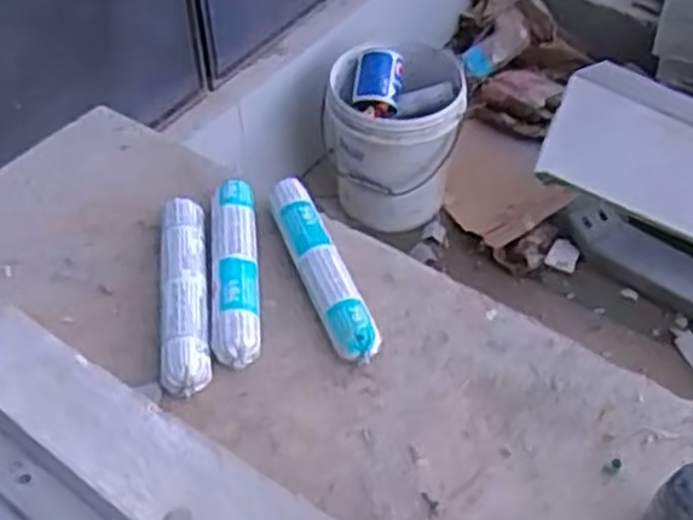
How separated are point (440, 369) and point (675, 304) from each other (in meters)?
1.153

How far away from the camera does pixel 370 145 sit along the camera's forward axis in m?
1.992

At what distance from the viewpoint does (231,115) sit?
197.2cm

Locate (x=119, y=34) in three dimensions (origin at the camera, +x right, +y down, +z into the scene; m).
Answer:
(-0.461, -0.457, 1.796)

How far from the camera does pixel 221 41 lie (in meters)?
1.946

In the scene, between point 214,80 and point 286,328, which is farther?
point 214,80

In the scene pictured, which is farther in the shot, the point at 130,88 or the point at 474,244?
the point at 474,244

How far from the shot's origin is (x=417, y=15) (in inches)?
95.36

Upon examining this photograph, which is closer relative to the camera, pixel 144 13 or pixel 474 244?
pixel 144 13

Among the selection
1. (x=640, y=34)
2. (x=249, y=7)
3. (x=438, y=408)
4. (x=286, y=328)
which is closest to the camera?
(x=438, y=408)

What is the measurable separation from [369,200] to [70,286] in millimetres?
1125

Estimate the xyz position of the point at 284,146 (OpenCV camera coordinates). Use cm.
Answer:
(-15.8, -29.1, 226.1)

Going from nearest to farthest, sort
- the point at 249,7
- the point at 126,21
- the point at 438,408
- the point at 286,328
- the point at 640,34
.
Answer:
the point at 438,408
the point at 286,328
the point at 126,21
the point at 249,7
the point at 640,34

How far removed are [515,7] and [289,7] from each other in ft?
2.402

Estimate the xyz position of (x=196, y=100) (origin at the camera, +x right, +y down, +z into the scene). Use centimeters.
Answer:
(-32.7, -34.7, 192.5)

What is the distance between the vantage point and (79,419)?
44.6 centimetres

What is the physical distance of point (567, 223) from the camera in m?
2.075

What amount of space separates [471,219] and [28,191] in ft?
4.101

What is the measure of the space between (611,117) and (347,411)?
1119 mm

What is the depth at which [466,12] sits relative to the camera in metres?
2.635

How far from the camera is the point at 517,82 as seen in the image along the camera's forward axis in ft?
7.696

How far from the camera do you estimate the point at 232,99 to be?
197.3cm

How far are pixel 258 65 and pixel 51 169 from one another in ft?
3.004
